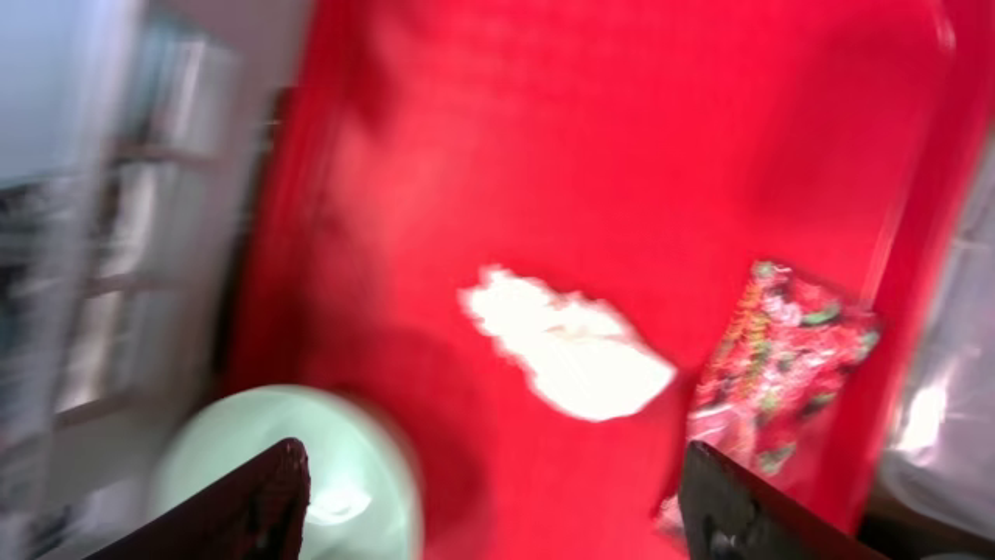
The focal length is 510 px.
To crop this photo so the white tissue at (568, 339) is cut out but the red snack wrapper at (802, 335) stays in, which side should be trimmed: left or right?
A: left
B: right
A
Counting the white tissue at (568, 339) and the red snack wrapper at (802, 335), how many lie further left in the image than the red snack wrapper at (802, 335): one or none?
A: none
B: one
B
